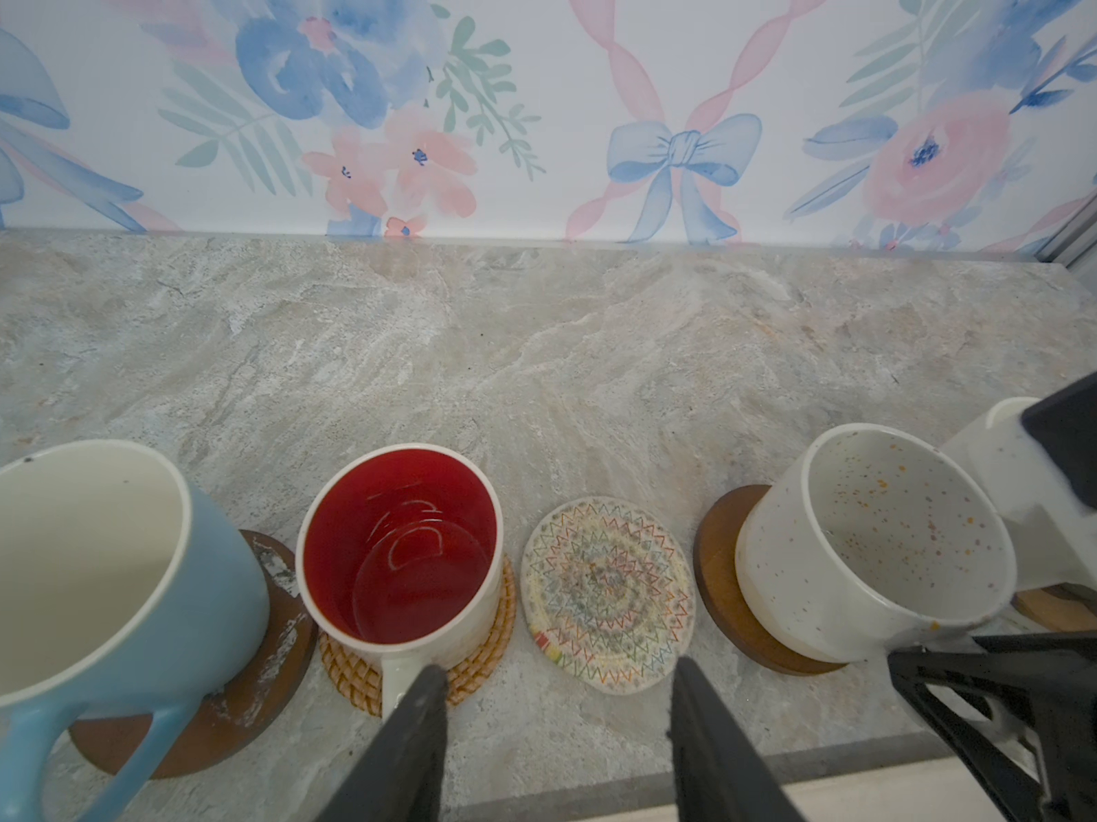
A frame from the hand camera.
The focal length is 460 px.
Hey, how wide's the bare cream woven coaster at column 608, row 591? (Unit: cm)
10.1
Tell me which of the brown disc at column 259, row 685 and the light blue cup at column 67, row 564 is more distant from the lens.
brown disc
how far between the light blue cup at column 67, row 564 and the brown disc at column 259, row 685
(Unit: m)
0.094
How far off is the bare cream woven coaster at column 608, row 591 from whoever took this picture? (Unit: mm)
271
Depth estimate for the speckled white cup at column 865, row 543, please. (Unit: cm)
26.7
